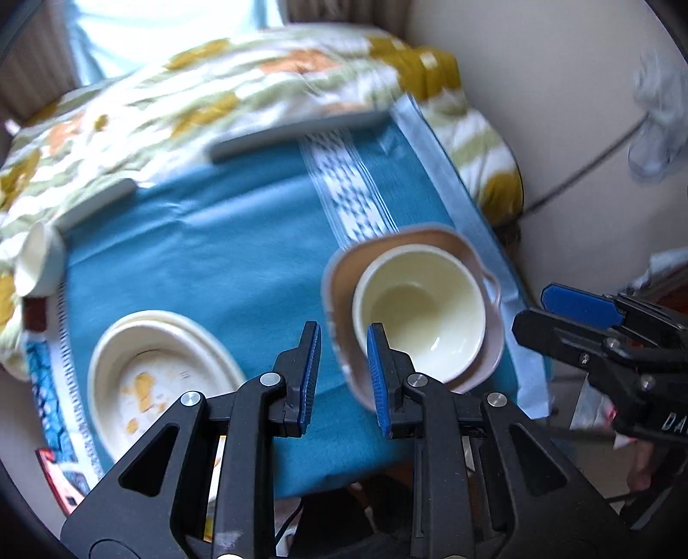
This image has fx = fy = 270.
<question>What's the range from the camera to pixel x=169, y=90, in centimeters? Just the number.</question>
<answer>57.1</answer>
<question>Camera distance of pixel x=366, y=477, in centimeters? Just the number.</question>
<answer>20.1</answer>
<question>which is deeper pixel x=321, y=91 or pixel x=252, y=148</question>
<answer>pixel x=321, y=91</answer>
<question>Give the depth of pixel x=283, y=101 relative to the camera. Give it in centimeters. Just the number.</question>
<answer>54.2</answer>
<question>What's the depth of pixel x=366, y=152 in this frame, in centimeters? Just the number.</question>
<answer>32.9</answer>
